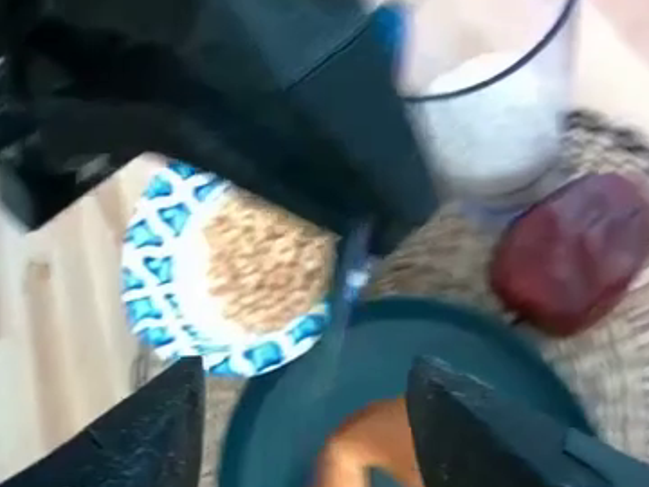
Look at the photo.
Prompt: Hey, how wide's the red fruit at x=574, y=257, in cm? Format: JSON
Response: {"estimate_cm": 5.3}

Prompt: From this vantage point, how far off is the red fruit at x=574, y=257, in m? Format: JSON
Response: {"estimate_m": 0.250}

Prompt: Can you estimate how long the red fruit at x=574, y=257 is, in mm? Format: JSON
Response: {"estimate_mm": 75}

